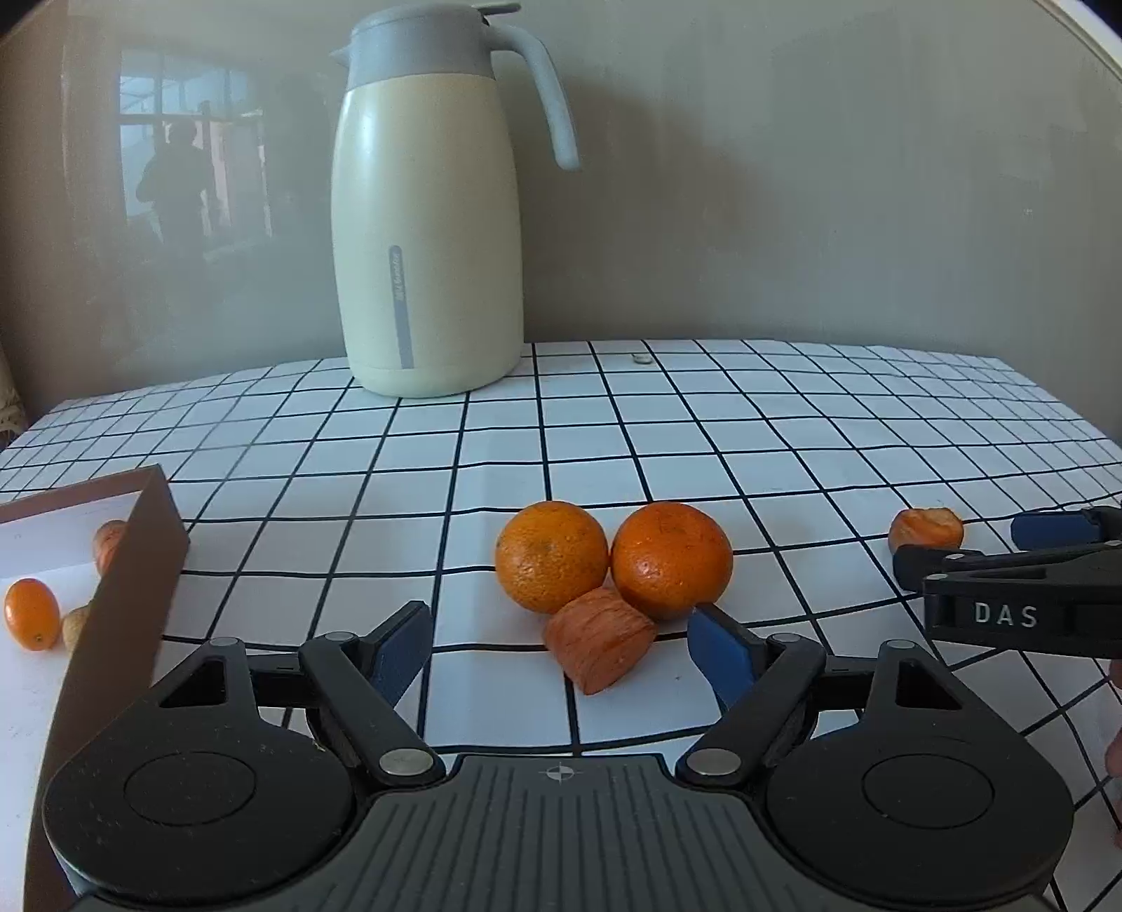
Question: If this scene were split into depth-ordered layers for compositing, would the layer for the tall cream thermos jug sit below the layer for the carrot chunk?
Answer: yes

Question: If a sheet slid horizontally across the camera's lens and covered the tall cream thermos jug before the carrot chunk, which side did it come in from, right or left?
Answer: left

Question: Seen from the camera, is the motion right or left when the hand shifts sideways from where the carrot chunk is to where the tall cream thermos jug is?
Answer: left

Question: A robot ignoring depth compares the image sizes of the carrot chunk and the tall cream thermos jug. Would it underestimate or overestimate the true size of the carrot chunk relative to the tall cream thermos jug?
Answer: overestimate

